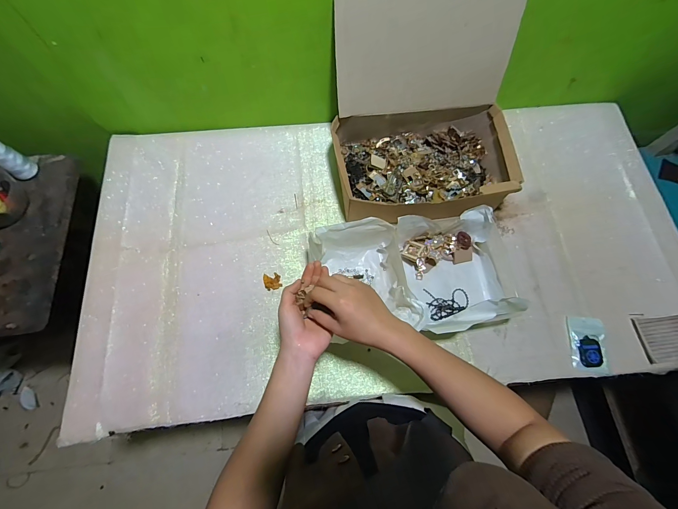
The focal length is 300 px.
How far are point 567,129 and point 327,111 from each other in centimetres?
54.2

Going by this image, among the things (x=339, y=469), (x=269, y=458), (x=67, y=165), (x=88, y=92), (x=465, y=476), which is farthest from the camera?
(x=67, y=165)

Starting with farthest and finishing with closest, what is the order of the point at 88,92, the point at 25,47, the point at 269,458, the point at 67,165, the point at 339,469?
the point at 67,165 > the point at 88,92 > the point at 25,47 > the point at 269,458 > the point at 339,469

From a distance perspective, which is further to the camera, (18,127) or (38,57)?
(18,127)

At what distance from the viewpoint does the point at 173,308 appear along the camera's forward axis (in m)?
0.57

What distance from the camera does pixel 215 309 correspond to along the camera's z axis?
0.57 metres

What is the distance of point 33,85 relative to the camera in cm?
56.0

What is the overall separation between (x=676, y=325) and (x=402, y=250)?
1.659ft

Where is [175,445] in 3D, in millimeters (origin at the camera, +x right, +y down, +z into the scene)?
(-598, 697, 1107)

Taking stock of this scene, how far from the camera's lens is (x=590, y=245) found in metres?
0.61

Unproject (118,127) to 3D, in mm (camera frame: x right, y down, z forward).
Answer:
(-486, -281, 667)

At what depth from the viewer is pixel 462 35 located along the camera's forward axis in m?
0.52

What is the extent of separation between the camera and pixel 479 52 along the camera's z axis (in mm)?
531

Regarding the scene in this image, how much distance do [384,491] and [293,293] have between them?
0.810ft

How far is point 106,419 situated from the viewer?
506mm

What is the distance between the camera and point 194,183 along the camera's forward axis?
65.8 cm

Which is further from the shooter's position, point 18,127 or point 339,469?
point 18,127

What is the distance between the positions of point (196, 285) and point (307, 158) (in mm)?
357

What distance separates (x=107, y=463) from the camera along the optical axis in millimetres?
1055

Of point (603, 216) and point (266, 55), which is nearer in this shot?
point (266, 55)

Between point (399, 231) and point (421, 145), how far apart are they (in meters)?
0.22

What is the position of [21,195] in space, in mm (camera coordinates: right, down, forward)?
(-643, -120, 611)

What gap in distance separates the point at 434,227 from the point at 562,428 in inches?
44.46
